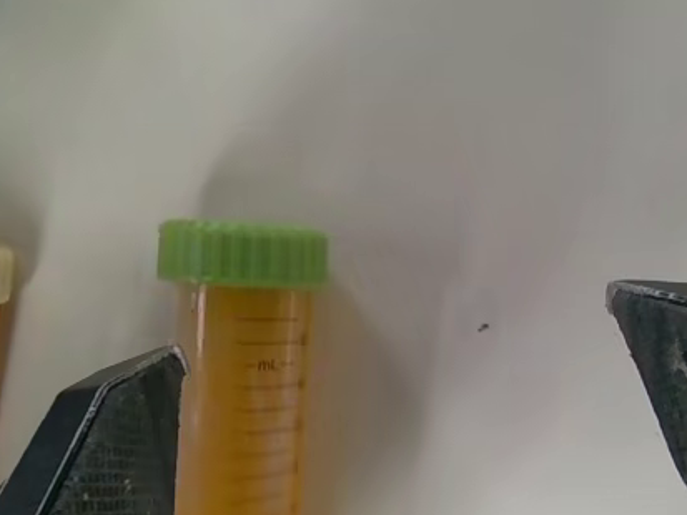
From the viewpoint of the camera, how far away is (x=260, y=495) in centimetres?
13.0

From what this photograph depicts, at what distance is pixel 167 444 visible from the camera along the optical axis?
9.1 cm

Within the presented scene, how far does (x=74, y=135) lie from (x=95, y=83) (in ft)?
0.04

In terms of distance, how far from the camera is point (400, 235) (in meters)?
0.14

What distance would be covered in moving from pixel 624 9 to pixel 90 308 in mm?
130

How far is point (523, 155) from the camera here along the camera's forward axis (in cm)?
13.9

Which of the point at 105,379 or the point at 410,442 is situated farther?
the point at 410,442

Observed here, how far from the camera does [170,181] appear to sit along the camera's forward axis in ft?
0.48

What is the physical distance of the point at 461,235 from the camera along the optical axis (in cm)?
13.9

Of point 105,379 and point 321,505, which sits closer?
point 105,379

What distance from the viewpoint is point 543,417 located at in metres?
0.13

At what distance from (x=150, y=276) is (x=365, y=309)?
0.05m

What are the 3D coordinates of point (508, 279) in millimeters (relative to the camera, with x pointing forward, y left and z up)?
(137, -34, -5)

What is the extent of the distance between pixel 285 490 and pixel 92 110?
9.5 centimetres

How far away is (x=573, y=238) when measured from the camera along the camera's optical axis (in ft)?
0.44

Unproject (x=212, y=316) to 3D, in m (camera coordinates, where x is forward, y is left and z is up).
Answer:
(0.126, 0.025, -0.012)

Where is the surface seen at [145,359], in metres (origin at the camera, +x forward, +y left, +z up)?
(0.091, 0.028, -0.014)

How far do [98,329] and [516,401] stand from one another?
0.303 ft

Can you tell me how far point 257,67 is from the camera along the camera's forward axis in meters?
0.15

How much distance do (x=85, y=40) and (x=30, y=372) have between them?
0.08 meters

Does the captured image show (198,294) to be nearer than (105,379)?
No
